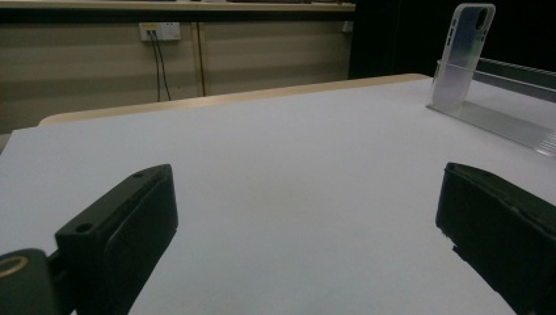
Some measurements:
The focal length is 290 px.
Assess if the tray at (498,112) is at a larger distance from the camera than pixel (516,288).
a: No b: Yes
b
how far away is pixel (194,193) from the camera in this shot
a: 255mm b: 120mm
a
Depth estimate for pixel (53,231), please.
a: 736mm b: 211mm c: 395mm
b
